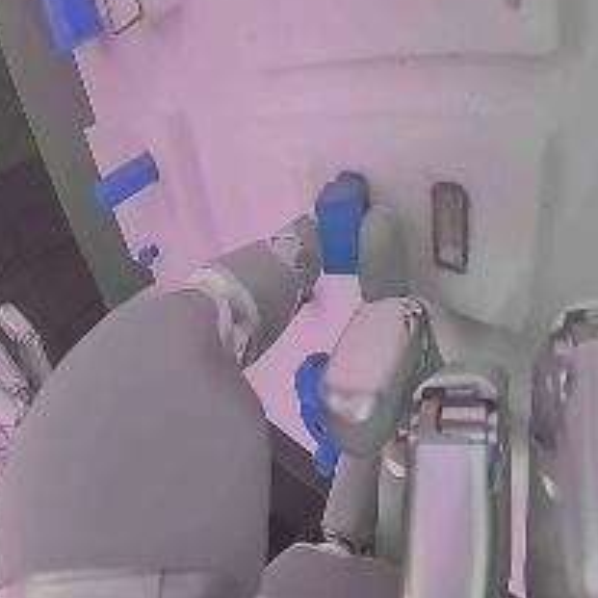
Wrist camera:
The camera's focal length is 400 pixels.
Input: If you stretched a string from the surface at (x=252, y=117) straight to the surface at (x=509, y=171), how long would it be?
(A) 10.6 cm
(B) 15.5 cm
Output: (A) 10.6 cm
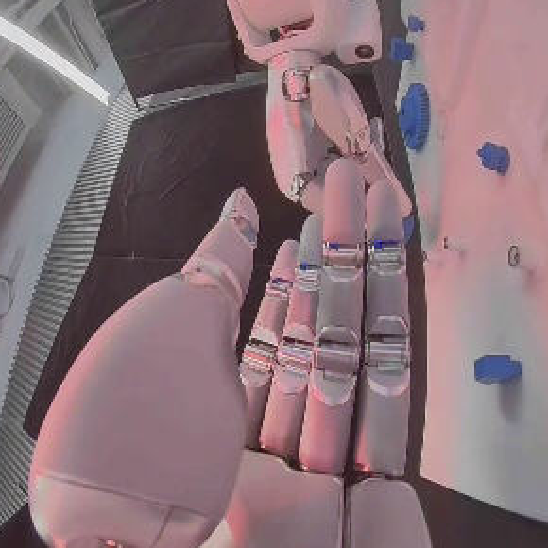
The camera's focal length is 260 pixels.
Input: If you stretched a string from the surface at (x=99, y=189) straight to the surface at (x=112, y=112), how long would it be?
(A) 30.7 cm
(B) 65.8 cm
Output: (B) 65.8 cm
